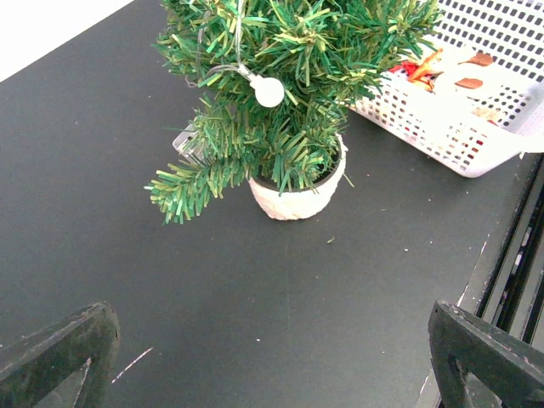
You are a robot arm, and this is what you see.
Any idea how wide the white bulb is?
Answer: approximately 16 mm
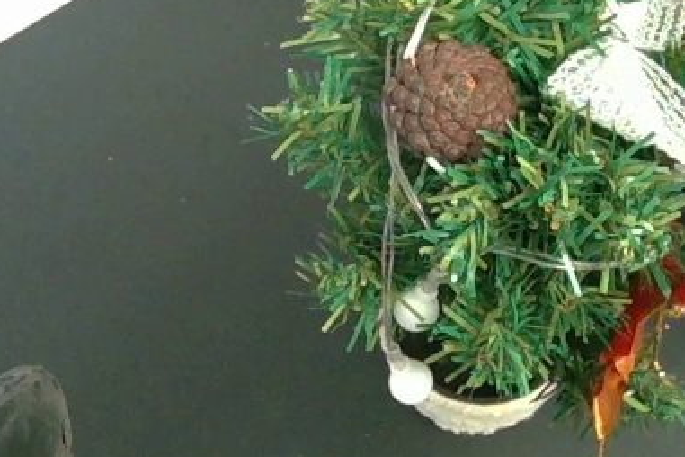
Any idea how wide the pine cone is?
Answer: approximately 37 mm
